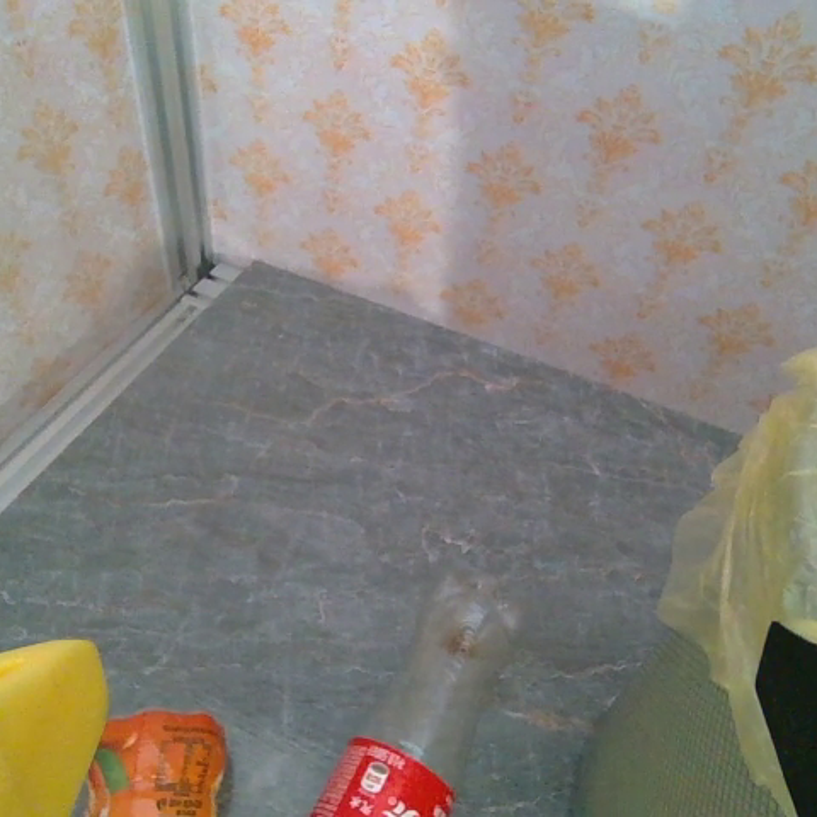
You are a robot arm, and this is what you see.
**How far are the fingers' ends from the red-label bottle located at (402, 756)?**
0.27 m

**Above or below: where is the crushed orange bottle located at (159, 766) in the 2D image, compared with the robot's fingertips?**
below

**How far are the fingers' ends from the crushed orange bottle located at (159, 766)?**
0.28 m

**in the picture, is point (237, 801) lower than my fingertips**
yes

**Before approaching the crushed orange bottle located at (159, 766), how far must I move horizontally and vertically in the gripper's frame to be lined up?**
left 0.13 m / down 0.21 m

